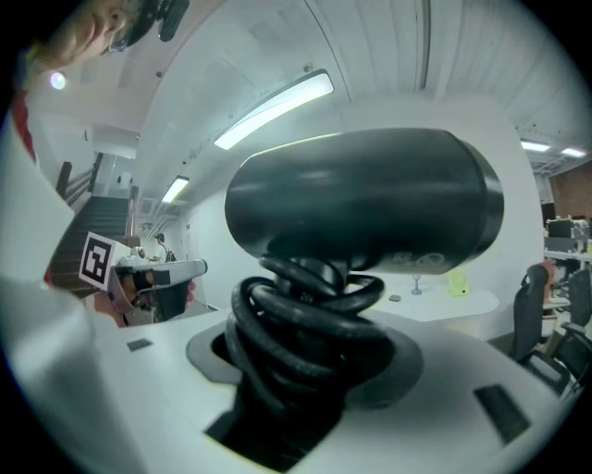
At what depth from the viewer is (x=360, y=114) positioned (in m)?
1.092

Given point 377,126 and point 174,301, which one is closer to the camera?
point 174,301

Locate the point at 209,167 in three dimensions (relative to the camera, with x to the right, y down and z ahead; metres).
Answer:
(-1.543, -1.188, 2.031)

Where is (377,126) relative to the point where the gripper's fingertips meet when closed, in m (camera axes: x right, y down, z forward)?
(0.758, -1.096, 0.917)

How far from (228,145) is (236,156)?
0.823m

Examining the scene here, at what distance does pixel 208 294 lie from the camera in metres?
2.338

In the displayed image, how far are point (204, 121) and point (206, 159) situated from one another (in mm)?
820

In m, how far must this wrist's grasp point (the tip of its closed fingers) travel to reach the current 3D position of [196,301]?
3.763

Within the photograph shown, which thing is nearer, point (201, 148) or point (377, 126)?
point (377, 126)

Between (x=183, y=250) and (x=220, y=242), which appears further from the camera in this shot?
(x=183, y=250)

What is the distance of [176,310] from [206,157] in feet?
7.968

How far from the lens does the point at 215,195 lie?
219.3cm

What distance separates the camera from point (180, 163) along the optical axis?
1.681 metres

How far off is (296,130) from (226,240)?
5.900 feet

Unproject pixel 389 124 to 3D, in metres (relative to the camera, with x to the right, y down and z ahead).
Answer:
(0.857, -1.050, 0.968)

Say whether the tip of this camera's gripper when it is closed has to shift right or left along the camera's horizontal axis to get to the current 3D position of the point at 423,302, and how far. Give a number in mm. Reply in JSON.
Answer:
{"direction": "right", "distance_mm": 778}

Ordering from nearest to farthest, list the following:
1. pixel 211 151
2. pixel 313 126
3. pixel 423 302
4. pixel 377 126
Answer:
pixel 423 302
pixel 377 126
pixel 313 126
pixel 211 151

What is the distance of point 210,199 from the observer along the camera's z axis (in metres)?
2.288

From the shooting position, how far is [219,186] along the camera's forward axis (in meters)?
2.149

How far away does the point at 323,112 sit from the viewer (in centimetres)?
127.5

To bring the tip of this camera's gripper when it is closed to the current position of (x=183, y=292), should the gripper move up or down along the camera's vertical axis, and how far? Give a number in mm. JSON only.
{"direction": "down", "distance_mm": 36}

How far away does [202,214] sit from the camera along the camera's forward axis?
2445 millimetres

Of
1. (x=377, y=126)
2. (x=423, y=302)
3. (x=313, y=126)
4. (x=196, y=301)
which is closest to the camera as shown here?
(x=423, y=302)

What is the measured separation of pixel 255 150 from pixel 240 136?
0.656 m

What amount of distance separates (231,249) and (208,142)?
1.541m

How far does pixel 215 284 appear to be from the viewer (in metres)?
2.179

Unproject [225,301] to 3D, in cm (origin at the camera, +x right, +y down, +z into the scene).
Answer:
(-122.9, 109.3, 205.3)
